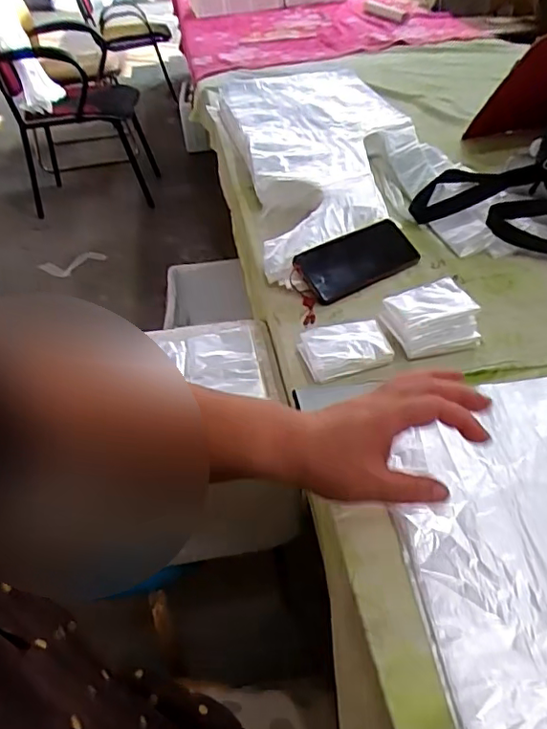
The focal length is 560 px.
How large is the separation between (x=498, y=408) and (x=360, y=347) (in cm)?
15.5

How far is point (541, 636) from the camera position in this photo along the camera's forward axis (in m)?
0.375

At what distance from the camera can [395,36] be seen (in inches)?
69.83

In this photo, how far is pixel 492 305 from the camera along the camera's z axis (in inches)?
25.81

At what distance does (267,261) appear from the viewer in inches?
29.80

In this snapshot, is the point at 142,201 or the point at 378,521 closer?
the point at 378,521

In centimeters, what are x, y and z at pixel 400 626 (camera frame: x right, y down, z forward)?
(9.1, 18.7, 39.7)

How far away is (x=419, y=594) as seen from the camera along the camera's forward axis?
411mm

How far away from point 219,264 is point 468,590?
1376 mm

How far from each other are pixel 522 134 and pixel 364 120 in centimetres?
29.7

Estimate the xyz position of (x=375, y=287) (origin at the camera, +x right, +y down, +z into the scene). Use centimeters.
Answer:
(13.4, -10.2, 73.4)

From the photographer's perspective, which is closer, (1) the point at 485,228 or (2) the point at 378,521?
(2) the point at 378,521

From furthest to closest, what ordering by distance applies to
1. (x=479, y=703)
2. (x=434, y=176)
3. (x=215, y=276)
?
(x=215, y=276)
(x=434, y=176)
(x=479, y=703)

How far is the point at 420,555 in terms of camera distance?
1.407ft

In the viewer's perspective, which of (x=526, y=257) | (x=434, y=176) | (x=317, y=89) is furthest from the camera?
(x=317, y=89)

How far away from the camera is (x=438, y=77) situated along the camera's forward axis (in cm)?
141.3

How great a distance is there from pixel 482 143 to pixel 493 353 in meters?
0.636

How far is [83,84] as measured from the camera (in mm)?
2218

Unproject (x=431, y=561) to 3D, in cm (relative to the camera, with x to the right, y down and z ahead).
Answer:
(12.1, 15.0, 42.5)

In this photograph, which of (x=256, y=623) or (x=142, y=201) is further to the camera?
(x=142, y=201)

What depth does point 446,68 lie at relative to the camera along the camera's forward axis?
57.48 inches

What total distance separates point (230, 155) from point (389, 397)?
873mm

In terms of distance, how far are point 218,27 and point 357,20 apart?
1.752ft
